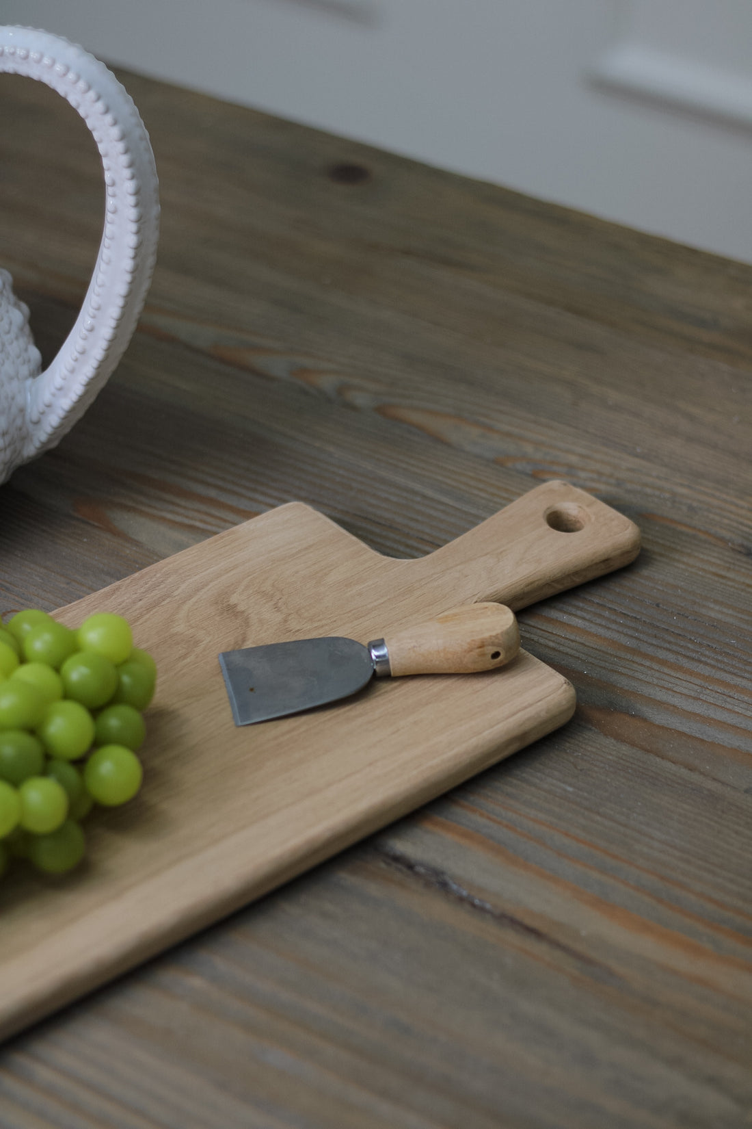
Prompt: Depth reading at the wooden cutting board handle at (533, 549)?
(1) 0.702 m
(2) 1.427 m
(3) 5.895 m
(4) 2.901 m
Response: 1

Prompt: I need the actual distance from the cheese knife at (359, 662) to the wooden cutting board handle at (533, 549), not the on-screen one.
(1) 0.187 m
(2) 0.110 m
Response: 2

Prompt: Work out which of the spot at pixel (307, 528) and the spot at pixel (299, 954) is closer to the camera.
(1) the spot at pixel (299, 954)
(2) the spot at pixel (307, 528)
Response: 1

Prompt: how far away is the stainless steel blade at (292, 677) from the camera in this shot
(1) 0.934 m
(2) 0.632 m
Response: 2

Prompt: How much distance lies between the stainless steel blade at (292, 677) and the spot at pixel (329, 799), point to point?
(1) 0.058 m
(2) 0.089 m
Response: 1

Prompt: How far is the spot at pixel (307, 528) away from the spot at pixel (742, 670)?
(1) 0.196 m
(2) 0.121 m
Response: 1

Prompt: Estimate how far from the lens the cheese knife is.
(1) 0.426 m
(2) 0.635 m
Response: 2

